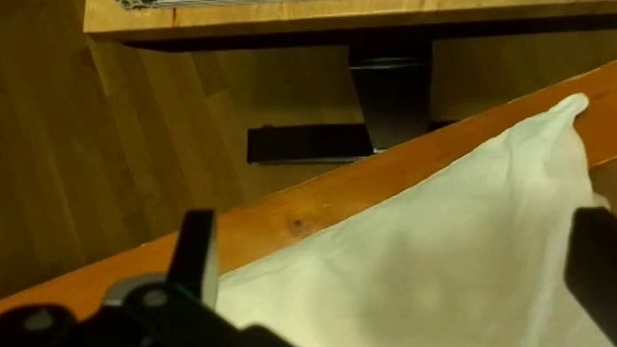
depth margin the surface at [150, 192] over the pillow at [412, 292]: 1.1 metres.
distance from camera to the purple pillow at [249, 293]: Not in this picture.
